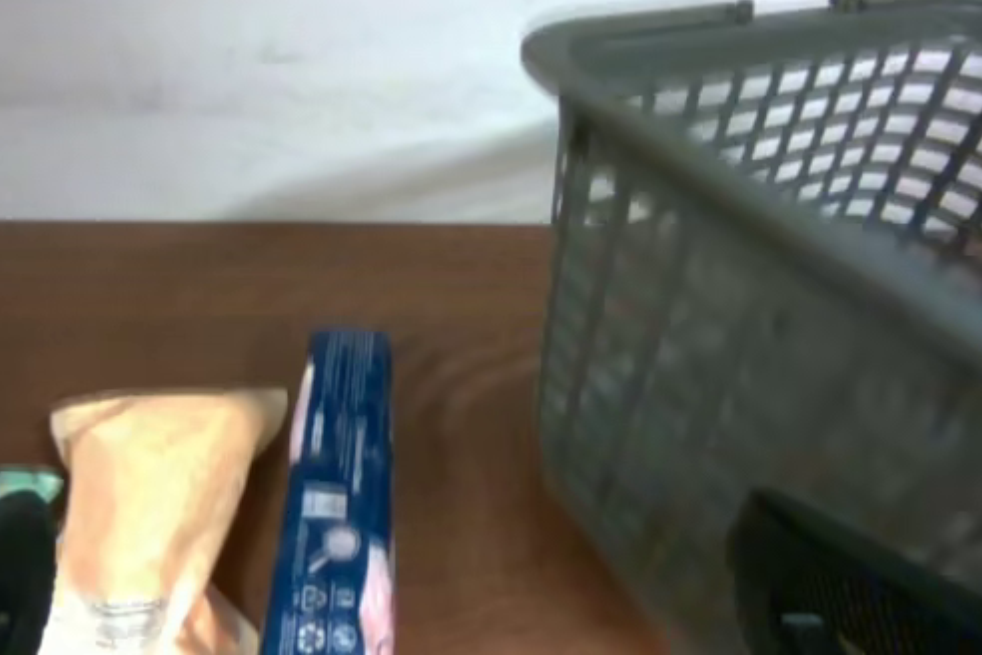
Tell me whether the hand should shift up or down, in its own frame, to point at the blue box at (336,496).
Shift down.
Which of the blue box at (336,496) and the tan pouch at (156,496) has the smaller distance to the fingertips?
Looks like the blue box.
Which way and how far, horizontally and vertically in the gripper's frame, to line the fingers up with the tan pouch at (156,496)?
Go 155 mm left and 203 mm down.
